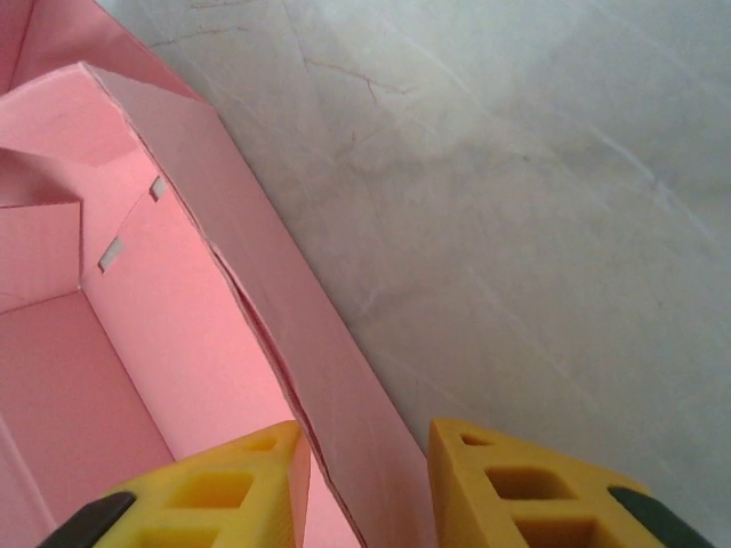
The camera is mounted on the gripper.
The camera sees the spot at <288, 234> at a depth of 10.8 centimetres.
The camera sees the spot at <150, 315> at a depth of 14.3 centimetres.
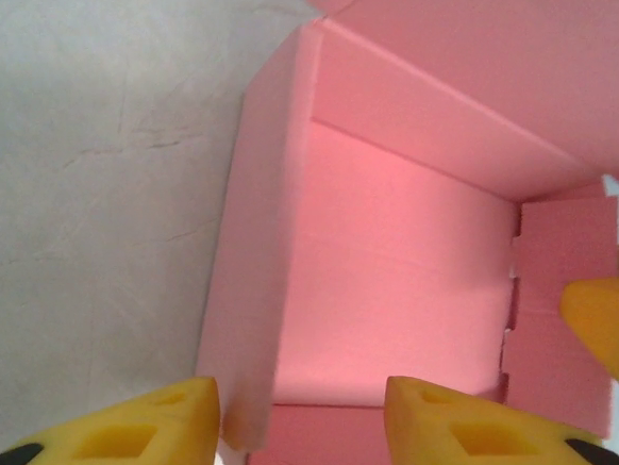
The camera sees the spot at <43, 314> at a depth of 10.1 centimetres.
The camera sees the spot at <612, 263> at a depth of 16.8 centimetres.
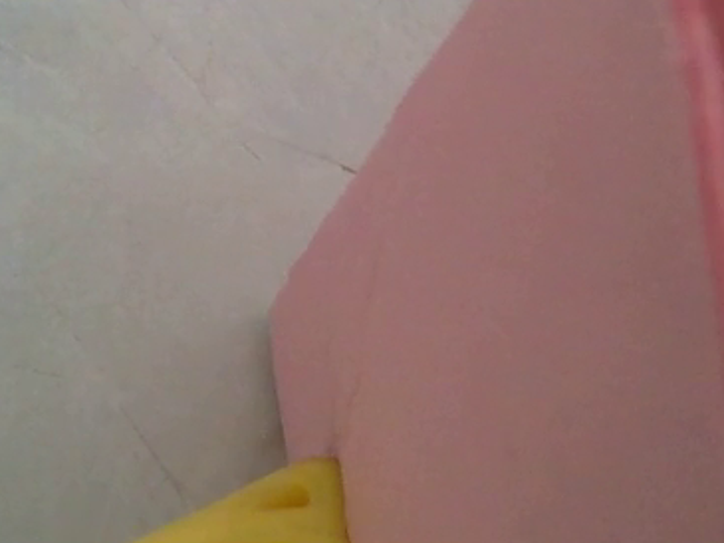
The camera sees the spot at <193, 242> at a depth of 12.9 centimetres.
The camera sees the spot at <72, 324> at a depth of 11.8 centimetres.
